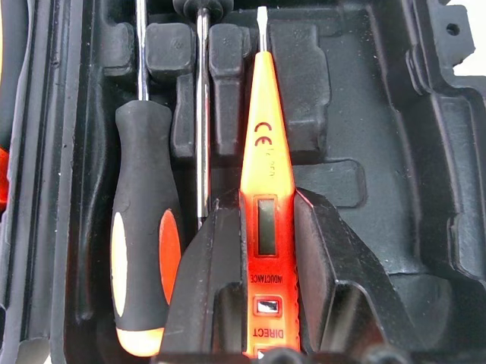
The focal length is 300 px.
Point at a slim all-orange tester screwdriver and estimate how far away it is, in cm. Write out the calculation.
Pixel: (263, 189)
Opposite edges: (241, 182), (294, 181)
Size in the image = sqrt((294 - 241)^2 + (182 - 181)^2) = 53 px
Actual size: about 1.7 cm
Depth = focal length * actual size / size in the image = 300 * 1.7 / 53 = 9.6 cm
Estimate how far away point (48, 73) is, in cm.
10.2
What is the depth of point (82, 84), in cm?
10.1
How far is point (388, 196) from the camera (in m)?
0.115
